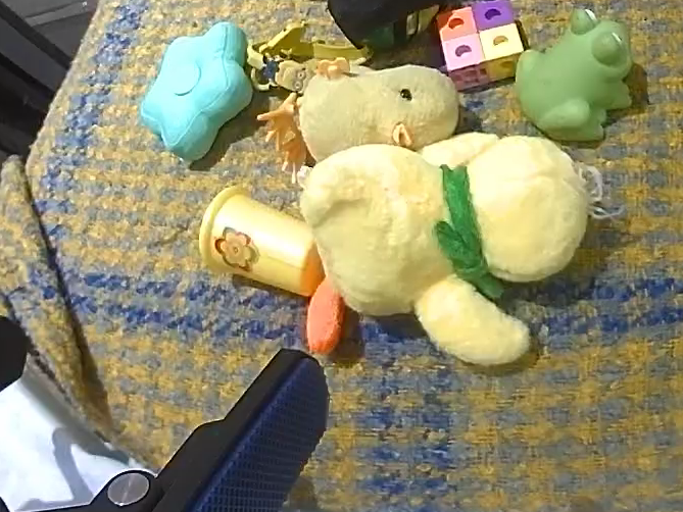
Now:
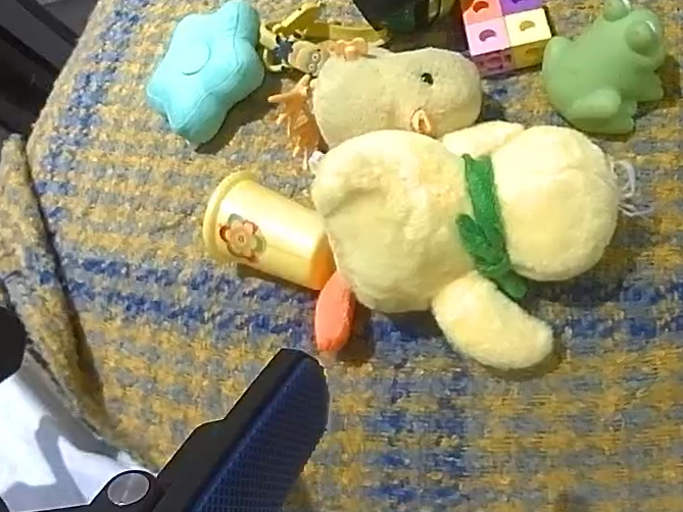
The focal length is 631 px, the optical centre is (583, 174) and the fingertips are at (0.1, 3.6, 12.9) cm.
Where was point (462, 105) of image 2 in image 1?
[440, 118]
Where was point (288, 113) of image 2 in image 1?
[276, 130]
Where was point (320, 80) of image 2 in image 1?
[305, 97]
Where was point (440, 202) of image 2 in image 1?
[420, 210]
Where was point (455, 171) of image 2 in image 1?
[433, 181]
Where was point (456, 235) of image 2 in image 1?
[436, 240]
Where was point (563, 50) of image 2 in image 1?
[535, 62]
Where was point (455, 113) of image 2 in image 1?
[434, 126]
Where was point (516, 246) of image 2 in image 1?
[491, 249]
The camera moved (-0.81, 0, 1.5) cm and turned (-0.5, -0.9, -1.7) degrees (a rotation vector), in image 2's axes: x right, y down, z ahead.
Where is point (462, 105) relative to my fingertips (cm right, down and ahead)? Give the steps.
Same point in image 1: (440, 118)
Lens distortion: too large to triangulate
Estimated depth ≈ 26.0 cm
Right of the camera = (x - centre x) × depth / focal length = (462 - 583) × 26.0 / 631 = -5.0 cm
Down from the camera = (y - centre y) × depth / focal length = (105 - 174) × 26.0 / 631 = -2.8 cm
From the fingertips = (right, down, depth) - fingertips = (-5.0, -2.8, 26.0) - (0.1, 3.6, 12.9) = (-5.1, -6.4, 13.1) cm
Would the fingertips close on that exact spot? no
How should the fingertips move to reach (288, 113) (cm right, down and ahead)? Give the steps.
Same point in image 1: (276, 130)
Lens distortion: too large to triangulate
Estimated depth ≈ 26.4 cm
Right of the camera ≈ -13.5 cm
Down from the camera ≈ -2.8 cm
From the fingertips = (right, down, depth) - fingertips = (-13.5, -2.8, 26.4) - (0.1, 3.6, 12.9) = (-13.6, -6.4, 13.5) cm
Would the fingertips close on that exact spot? no
